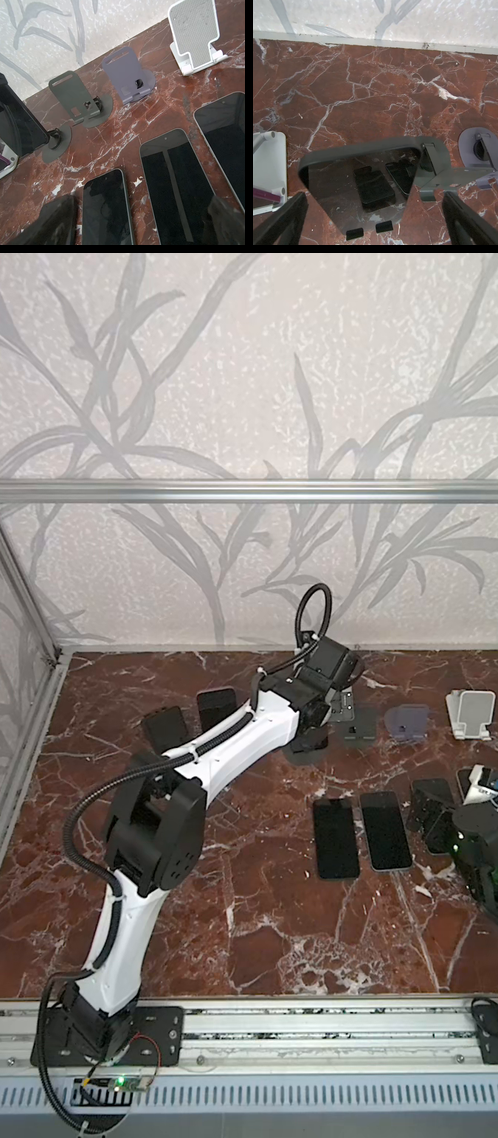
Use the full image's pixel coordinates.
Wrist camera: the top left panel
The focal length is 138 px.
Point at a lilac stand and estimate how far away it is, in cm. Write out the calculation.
Position in the image: (124, 72)
Opposite edges: (112, 84), (142, 67)
Apparent size = √((142 − 112)² + (84 − 67)²) = 34 px
True size ≈ 6.0 cm
Depth = focal length × true size / apparent size = 138 × 6.0 / 34 = 24.4 cm
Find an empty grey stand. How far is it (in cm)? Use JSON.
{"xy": [73, 93], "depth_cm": 24.1}
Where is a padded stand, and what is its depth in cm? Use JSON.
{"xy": [195, 32], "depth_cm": 21.5}
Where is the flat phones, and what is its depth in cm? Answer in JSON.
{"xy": [173, 186], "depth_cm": 16.7}
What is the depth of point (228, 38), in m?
0.260
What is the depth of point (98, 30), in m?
0.431
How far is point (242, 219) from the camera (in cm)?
6.9
